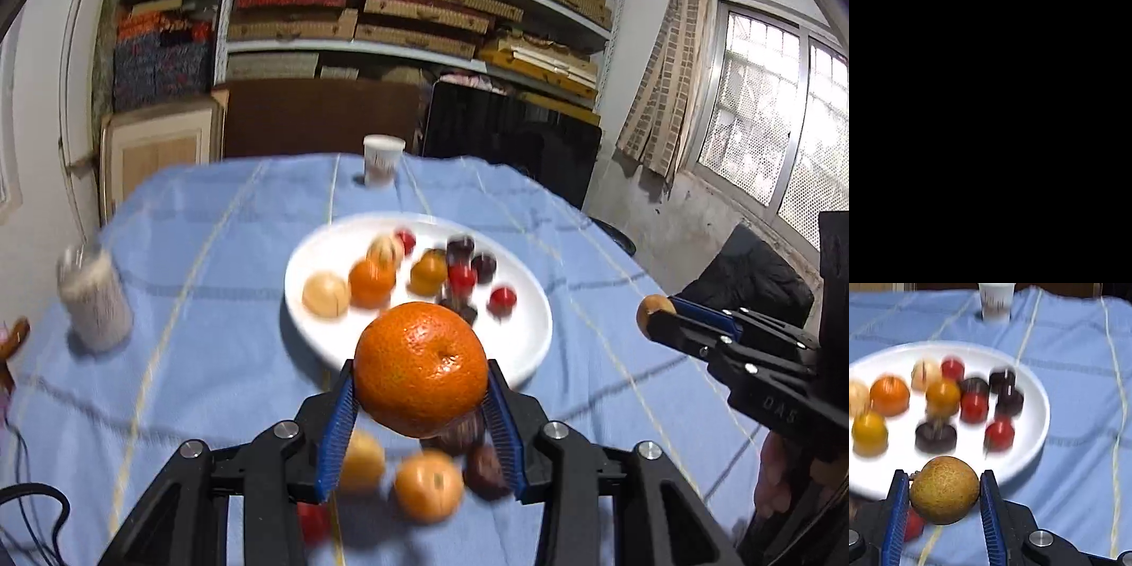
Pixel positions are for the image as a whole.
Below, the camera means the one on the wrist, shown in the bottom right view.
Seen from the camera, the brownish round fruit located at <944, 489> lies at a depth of one hundred sixteen millimetres.
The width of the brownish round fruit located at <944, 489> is twenty-eight millimetres.
